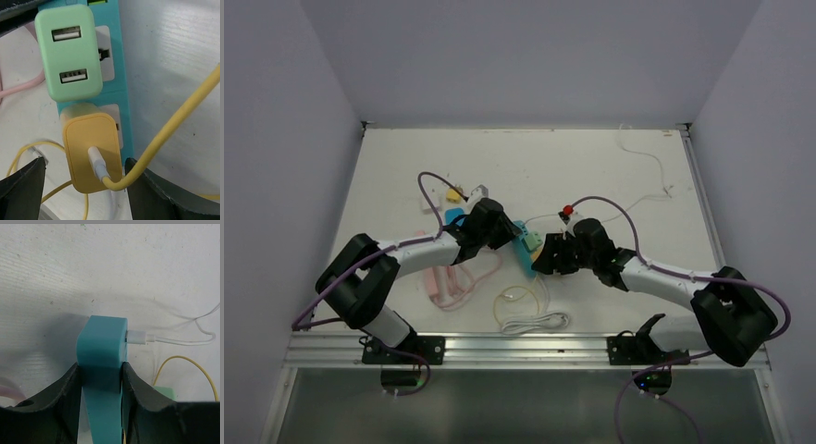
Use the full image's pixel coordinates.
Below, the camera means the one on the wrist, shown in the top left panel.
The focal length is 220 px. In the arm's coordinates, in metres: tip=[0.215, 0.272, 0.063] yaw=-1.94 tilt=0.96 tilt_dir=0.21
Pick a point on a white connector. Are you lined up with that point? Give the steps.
White connector: at (99, 164)
Going straight down, the gripper lands at: (122, 151)
Offset right in the image ≈ 0.035 m, ignoring height (the point only appears left of the landing spot because of the viewpoint)
Offset up in the image ≈ 0.011 m, ignoring height (the point only appears below the landing spot because of the viewpoint)
Image right, in the arm's axes = (cos(yaw), sin(yaw)) = (cos(-1.94), sin(-1.94)) = (-0.361, -0.933)
Image up, in the arm's axes = (-sin(yaw), cos(yaw)) = (0.933, -0.361)
Move = offset right × image right + offset up × image up = 0.035 × (-0.361, -0.933) + 0.011 × (0.933, -0.361) = (-0.002, -0.037) m
Target = tip + move = (0.215, 0.272) + (-0.002, -0.037) = (0.213, 0.235) m
Length of the move = √((-0.002)² + (-0.037)²) = 0.037 m
Lined up (within 0.02 m)? 0.037 ≥ 0.02, so no
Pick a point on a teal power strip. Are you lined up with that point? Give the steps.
Teal power strip: at (114, 91)
Going straight down, the gripper lands at: (122, 151)
Offset right in the image ≈ 0.018 m, ignoring height (the point only appears left of the landing spot because of the viewpoint)
Offset up in the image ≈ 0.049 m
Image right, in the arm's axes = (cos(yaw), sin(yaw)) = (cos(-1.94), sin(-1.94)) = (-0.361, -0.933)
Image up, in the arm's axes = (-sin(yaw), cos(yaw)) = (0.933, -0.361)
Move = offset right × image right + offset up × image up = 0.018 × (-0.361, -0.933) + 0.049 × (0.933, -0.361) = (0.039, -0.034) m
Target = tip + move = (0.215, 0.272) + (0.039, -0.034) = (0.254, 0.238) m
Length of the move = √(0.039² + (-0.034)²) = 0.052 m
Lined up (within 0.02 m)? 0.052 ≥ 0.02, so no
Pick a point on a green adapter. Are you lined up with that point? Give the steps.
Green adapter: at (70, 53)
Going straight down, the gripper lands at: (122, 151)
Offset right in the image ≈ 0.022 m, ignoring height (the point only appears left of the landing spot because of the viewpoint)
Offset up in the image ≈ 0.061 m
Image right, in the arm's axes = (cos(yaw), sin(yaw)) = (cos(-1.94), sin(-1.94)) = (-0.361, -0.933)
Image up, in the arm's axes = (-sin(yaw), cos(yaw)) = (0.933, -0.361)
Move = offset right × image right + offset up × image up = 0.022 × (-0.361, -0.933) + 0.061 × (0.933, -0.361) = (0.049, -0.043) m
Target = tip + move = (0.215, 0.272) + (0.049, -0.043) = (0.264, 0.229) m
Length of the move = √(0.049² + (-0.043)²) = 0.065 m
Lined up (within 0.02 m)? 0.065 ≥ 0.02, so no
